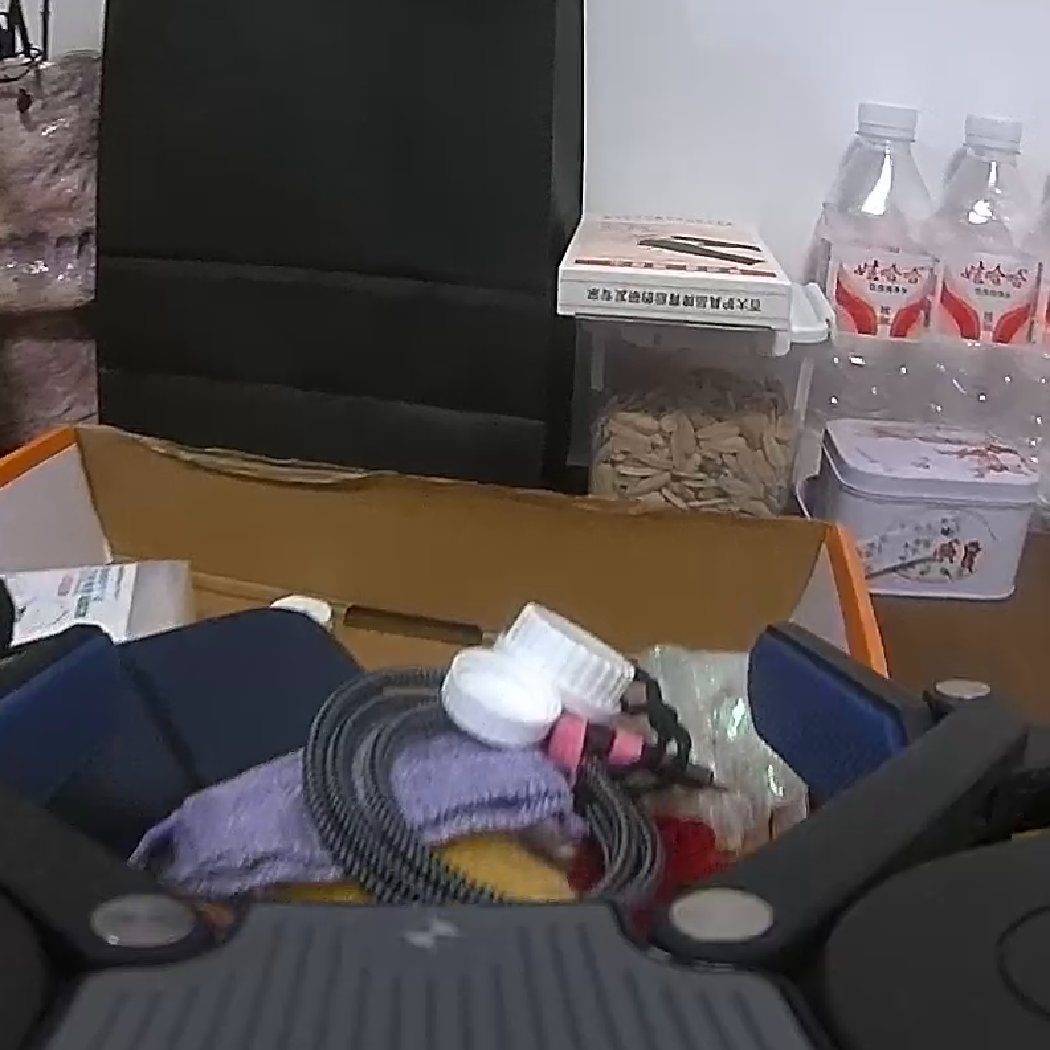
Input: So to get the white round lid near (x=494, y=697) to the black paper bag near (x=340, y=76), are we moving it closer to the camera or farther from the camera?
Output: farther
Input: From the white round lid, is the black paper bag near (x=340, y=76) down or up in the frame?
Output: up
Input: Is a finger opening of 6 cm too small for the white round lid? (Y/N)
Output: N
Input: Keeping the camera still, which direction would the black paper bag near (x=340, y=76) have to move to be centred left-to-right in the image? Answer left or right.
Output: right
